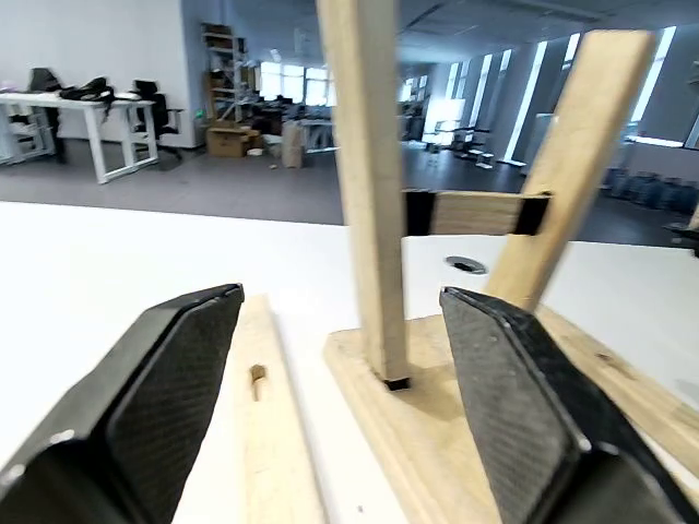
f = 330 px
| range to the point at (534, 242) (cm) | 22.4 |
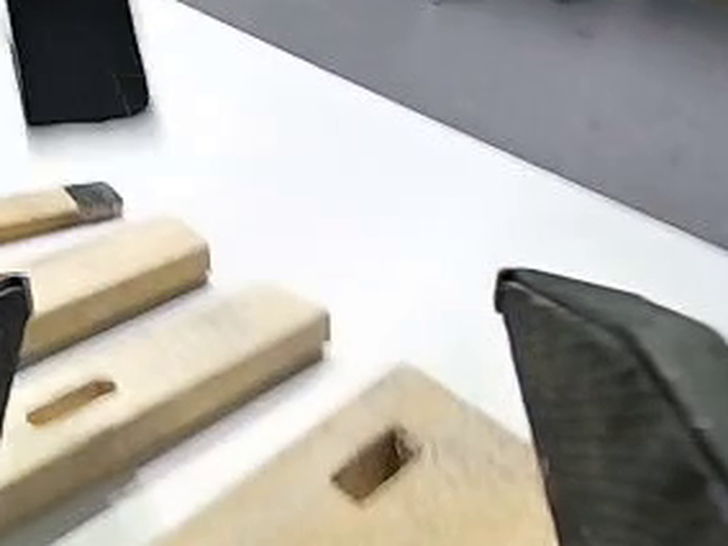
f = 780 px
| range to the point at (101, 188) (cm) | 38.4 |
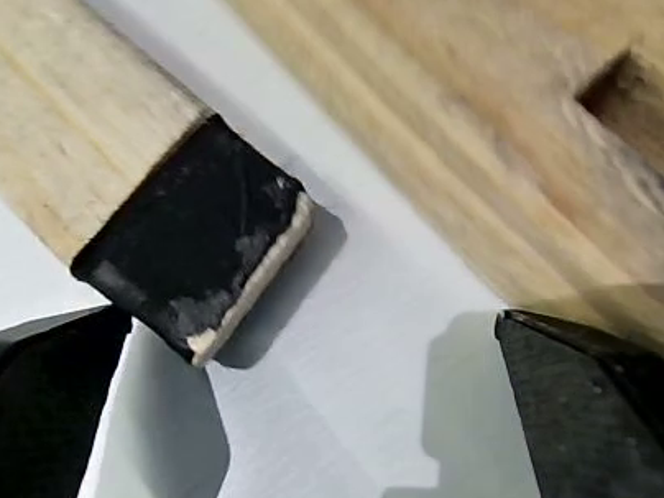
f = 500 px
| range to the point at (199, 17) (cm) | 13.1 |
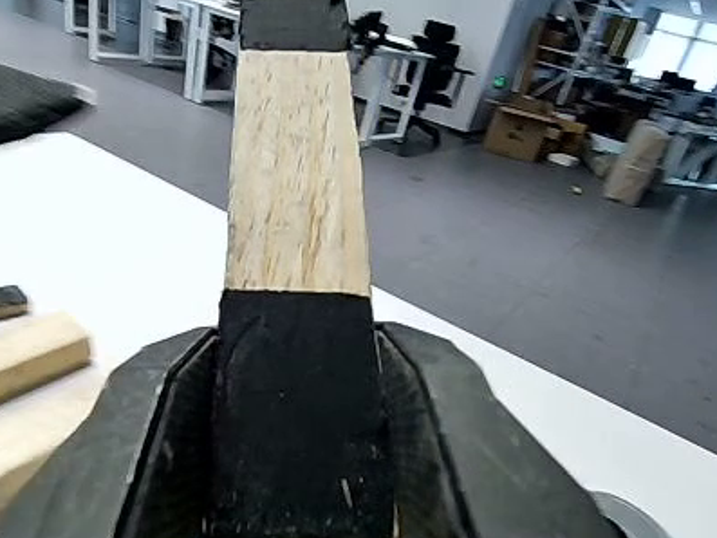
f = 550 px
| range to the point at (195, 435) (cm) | 7.5 |
